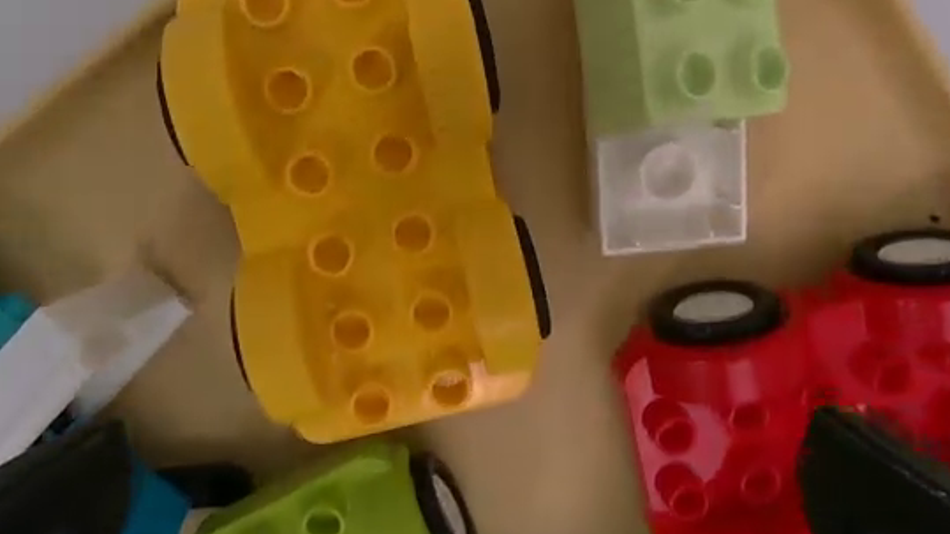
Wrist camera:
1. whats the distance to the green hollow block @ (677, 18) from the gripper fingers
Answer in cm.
9 cm
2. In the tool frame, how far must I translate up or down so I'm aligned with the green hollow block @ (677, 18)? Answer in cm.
up by 5 cm
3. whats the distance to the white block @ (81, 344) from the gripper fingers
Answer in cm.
8 cm
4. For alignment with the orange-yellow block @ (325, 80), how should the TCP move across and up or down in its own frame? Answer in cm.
left by 3 cm and up by 4 cm
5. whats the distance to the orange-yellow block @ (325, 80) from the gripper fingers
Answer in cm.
7 cm
